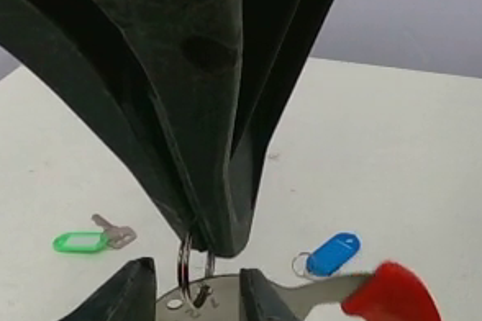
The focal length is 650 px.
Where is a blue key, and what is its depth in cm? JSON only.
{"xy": [340, 248], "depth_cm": 48.3}
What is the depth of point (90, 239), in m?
0.531
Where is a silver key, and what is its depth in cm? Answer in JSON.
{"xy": [117, 235], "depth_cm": 53.4}
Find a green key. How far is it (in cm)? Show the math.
Pixel: (77, 239)
Opposite edges: (54, 242), (107, 242)
Apparent size = 107 - 54 = 53 px
Actual size ≈ 4.6 cm
Depth = focal length * actual size / apparent size = 650 * 4.6 / 53 = 56.4 cm
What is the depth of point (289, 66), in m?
0.155
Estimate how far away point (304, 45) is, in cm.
15.4
